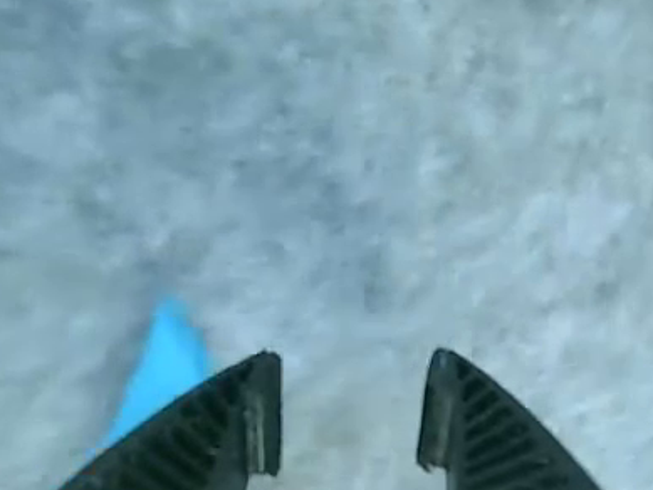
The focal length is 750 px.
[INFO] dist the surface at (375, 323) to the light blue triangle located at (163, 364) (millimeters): 38
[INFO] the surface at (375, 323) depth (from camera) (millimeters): 138
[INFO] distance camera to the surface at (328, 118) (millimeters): 122
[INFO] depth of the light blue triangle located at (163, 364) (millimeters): 134
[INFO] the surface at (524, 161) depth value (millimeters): 124
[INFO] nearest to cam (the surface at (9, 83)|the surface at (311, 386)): surface at (9, 83)
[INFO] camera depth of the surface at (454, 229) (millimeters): 130
